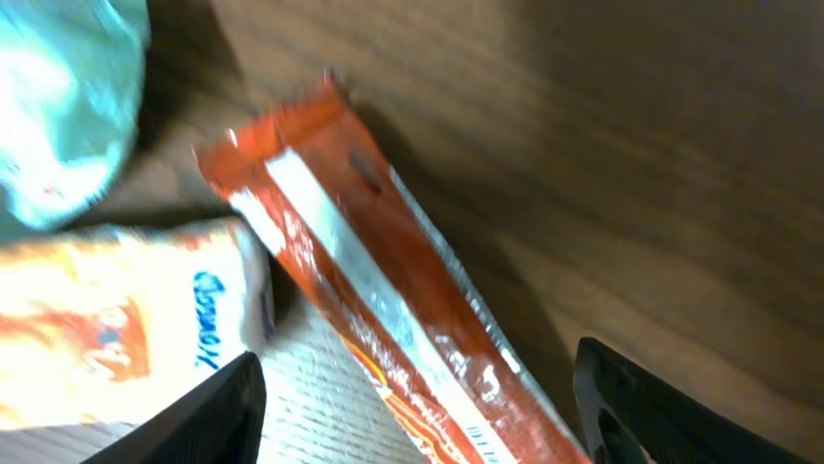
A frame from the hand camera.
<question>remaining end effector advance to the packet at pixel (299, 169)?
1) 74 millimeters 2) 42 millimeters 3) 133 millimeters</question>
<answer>2)</answer>
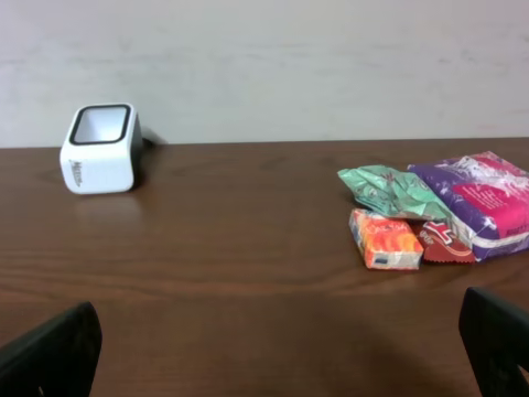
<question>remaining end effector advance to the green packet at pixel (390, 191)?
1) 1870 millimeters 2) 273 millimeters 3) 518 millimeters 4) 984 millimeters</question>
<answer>2)</answer>
